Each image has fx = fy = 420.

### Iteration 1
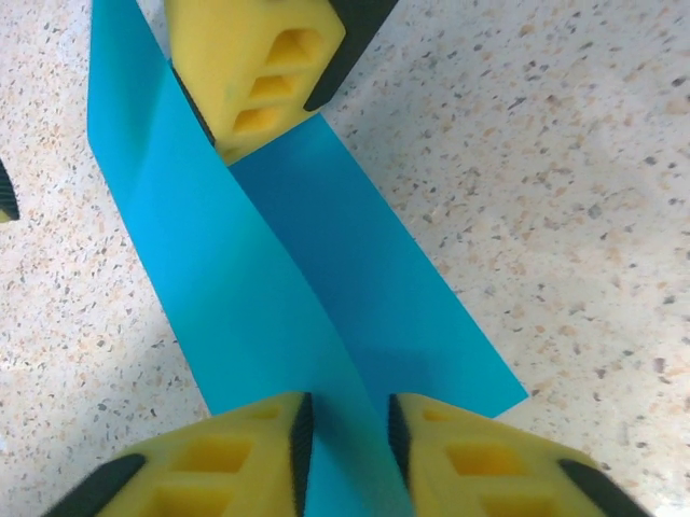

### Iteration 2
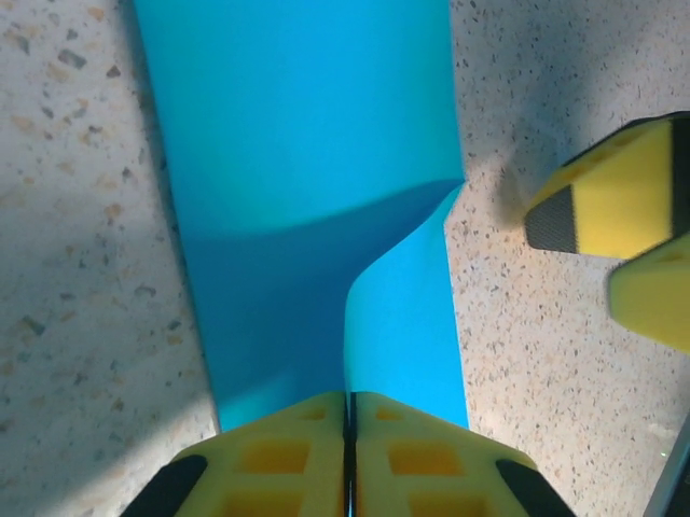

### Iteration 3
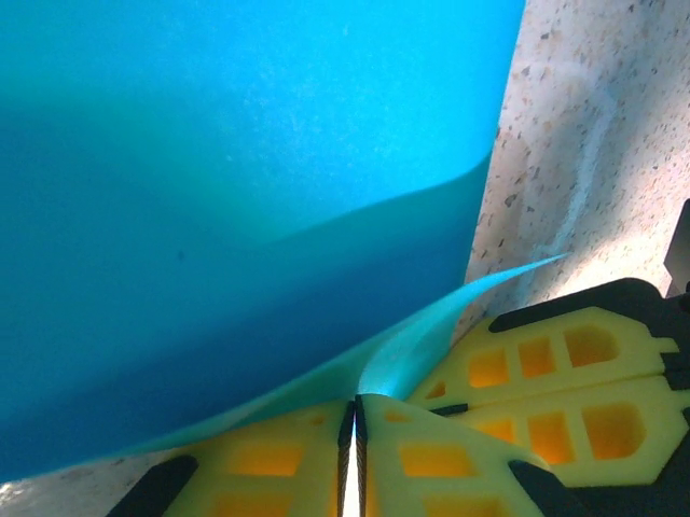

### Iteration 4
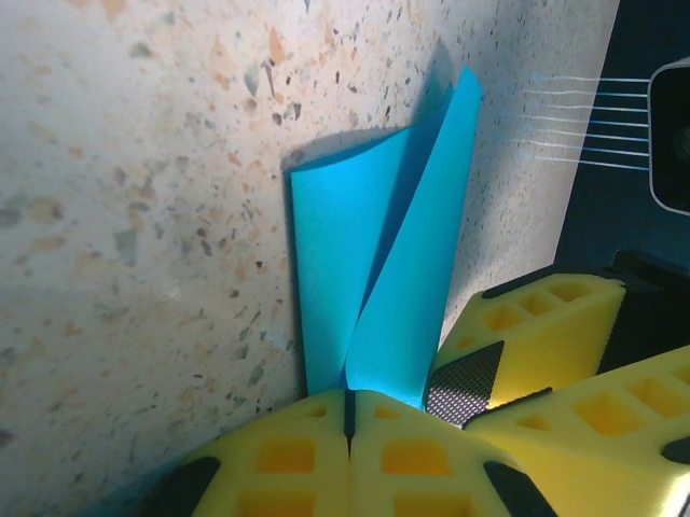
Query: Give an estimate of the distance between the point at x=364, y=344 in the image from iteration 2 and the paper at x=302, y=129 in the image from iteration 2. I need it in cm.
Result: About 6.9 centimeters.
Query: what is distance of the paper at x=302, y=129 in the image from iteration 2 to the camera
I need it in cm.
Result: About 12.1 centimeters.
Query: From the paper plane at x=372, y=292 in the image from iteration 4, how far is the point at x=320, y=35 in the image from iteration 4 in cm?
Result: About 5.3 centimeters.
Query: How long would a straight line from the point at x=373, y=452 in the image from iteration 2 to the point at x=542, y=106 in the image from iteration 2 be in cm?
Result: About 18.8 centimeters.
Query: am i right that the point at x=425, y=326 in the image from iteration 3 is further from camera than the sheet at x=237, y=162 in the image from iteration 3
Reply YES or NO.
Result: YES.
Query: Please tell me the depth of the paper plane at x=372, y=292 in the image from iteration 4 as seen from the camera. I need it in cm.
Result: About 9.5 centimeters.
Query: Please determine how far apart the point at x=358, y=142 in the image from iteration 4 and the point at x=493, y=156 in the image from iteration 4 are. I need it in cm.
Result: About 10.8 centimeters.
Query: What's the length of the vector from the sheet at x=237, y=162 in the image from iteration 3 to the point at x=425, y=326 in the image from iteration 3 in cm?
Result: About 6.4 centimeters.
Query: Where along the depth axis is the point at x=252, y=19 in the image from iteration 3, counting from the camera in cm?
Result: About 4.5 centimeters.
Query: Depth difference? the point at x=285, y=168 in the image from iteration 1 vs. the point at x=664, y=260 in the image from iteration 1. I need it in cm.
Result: About 4.9 centimeters.
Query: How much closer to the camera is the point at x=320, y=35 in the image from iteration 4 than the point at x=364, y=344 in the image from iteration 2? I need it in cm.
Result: 6.8 centimeters.
